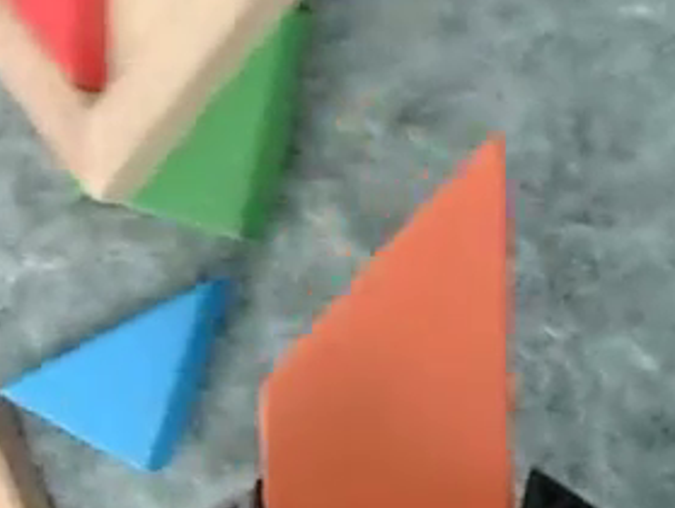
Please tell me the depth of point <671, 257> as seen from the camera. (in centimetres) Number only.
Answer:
15.7
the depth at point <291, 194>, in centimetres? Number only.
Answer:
18.0
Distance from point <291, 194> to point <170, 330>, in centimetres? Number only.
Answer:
3.0
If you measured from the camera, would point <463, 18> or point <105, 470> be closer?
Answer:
point <463, 18>
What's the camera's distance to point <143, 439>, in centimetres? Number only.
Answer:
18.3
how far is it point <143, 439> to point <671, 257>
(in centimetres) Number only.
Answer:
9.0
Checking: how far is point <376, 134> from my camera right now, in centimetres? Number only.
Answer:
17.4
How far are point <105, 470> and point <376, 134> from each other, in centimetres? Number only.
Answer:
7.9
